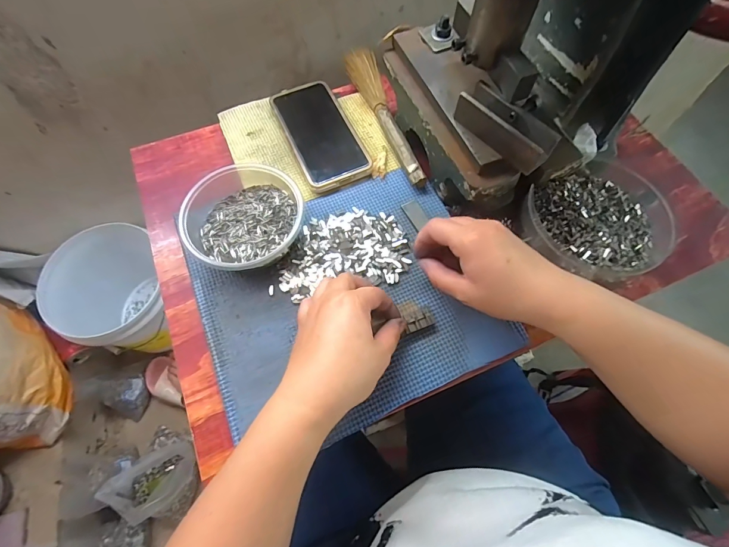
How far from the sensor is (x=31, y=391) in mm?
701

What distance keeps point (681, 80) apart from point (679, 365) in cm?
70.9

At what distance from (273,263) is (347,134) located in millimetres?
182

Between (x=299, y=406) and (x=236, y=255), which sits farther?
(x=236, y=255)

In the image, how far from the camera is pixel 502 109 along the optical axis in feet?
1.059

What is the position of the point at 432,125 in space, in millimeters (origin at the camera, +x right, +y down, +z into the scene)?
(68, -147, 361)

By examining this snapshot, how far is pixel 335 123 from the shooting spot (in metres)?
0.439

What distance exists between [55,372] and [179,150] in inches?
24.27

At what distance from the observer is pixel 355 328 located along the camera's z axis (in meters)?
0.259

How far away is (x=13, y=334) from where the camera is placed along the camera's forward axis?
71.0 cm

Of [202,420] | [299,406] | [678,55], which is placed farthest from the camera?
[678,55]

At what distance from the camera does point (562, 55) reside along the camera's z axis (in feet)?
1.167

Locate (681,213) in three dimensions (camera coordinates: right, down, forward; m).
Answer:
(0.353, -0.067, 0.405)

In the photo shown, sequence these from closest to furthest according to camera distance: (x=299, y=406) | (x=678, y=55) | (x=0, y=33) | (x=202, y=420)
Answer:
(x=299, y=406) < (x=202, y=420) < (x=0, y=33) < (x=678, y=55)

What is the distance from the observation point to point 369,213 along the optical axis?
39.5cm

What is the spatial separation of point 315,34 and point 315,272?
42.3 centimetres

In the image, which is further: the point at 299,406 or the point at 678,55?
the point at 678,55

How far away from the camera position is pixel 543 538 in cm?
21.0

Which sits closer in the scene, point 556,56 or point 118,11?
point 556,56

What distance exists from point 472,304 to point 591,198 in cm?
20.1

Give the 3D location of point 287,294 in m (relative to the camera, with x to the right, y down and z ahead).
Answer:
(-0.075, 0.021, 0.356)

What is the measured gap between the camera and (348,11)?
0.546m

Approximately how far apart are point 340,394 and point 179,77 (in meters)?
0.581
